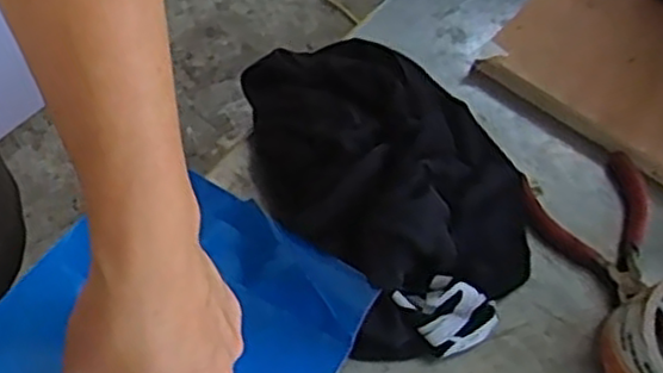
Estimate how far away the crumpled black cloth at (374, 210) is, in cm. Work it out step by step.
Edges: (376, 42), (376, 362)
Actual span ≈ 21.3 cm
Span in the image = 362 − 42 = 320 px
Focal length ≈ 780 px
Distance from the camera = focal length × actual span / span in the image = 780 × 21.3 / 320 = 51.9 cm
